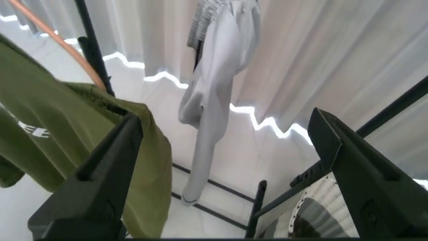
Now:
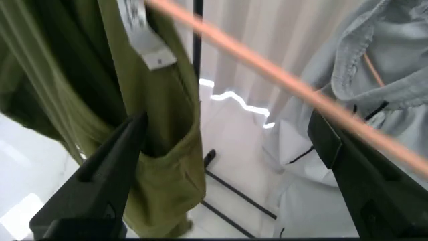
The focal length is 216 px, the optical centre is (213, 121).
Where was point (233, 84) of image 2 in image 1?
[164, 64]
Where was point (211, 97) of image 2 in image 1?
[144, 79]
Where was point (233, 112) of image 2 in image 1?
[168, 91]
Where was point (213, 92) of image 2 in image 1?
[145, 74]
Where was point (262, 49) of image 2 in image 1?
[181, 26]
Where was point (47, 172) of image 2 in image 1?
out of view
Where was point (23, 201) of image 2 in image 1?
out of view
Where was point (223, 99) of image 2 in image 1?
[157, 80]
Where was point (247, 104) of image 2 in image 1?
[180, 82]
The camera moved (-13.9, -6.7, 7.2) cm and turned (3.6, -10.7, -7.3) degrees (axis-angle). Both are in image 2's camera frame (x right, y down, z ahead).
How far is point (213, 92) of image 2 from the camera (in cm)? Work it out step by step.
Match in image 1: (145, 74)
Lens distortion: small
Without the rotation = (145, 74) rotated by (-3.6, 10.7, 7.3) degrees = (193, 84)
Disparity in x = 193 − 213 = -20 px
Pixels from centre = 193 − 213 = -20 px
Depth = (focal length × move right − pixels from centre × move ahead) / disparity = (216 × (-13.9) − (-20) × 7.2) / (-20) = (-3002.4 − (-144)) / (-20) = -2858.4 / (-20) = 142.9 cm
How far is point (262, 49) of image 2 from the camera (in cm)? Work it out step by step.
Match in image 1: (181, 26)
Lens distortion: small
Without the rotation = (181, 26) rotated by (-3.6, 10.7, 7.3) degrees = (233, 42)
Disparity in x = 233 − 262 = -29 px
Pixels from centre = 233 − 213 = 20 px
Depth = (focal length × move right − pixels from centre × move ahead) / disparity = (216 × (-13.9) − 20 × 7.2) / (-29) = (-3002.4 − 144) / (-29) = -3146.4 / (-29) = 108.5 cm
